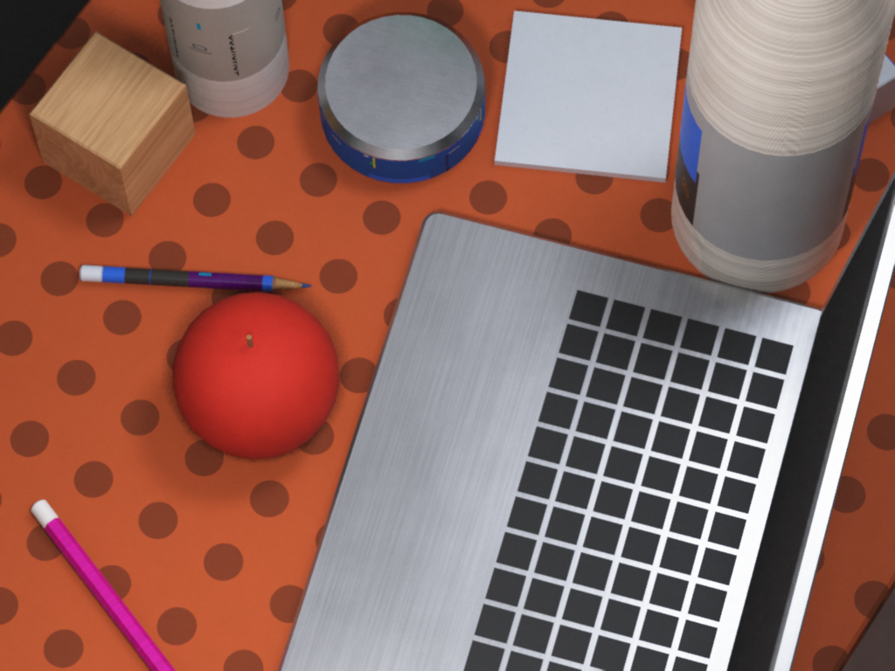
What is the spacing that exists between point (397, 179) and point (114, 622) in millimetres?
269

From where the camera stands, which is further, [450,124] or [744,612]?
[450,124]

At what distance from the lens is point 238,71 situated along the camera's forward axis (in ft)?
5.224

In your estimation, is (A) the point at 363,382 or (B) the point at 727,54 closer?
(B) the point at 727,54

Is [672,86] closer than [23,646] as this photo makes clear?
No

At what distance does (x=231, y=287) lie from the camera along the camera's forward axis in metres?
1.594

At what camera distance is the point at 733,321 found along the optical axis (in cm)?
157.5

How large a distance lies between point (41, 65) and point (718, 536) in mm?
434

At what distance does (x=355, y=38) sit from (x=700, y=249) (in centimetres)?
20.8

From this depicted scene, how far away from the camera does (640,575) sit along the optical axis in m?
1.522

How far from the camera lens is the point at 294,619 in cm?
151.9

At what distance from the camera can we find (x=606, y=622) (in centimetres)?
151.3

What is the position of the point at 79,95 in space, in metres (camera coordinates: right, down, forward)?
(-0.183, -0.120, 1.580)

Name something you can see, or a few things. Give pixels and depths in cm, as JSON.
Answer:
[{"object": "tile", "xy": [588, 96], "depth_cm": 163.4}, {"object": "can", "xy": [401, 97], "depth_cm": 160.1}]

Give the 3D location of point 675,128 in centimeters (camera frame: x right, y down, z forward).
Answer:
(11.7, -10.6, 163.1)

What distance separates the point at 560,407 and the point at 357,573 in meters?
0.131

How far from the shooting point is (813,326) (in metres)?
1.573

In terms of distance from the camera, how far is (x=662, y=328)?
157.3 cm
